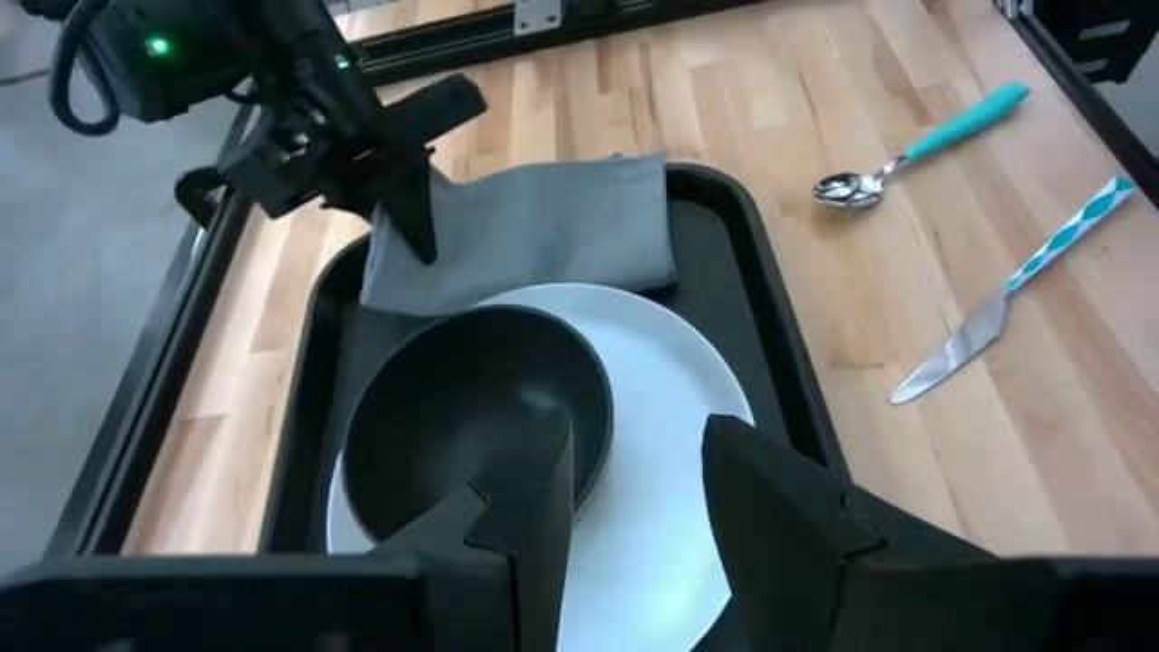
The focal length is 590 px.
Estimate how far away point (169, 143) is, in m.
2.461
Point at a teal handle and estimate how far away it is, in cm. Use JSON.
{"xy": [996, 107], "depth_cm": 43.7}
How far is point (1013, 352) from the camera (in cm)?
34.9
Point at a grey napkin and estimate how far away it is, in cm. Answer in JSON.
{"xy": [553, 223], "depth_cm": 46.1}
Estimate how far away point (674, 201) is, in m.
0.468
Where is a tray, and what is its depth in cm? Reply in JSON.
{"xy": [730, 297], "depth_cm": 41.0}
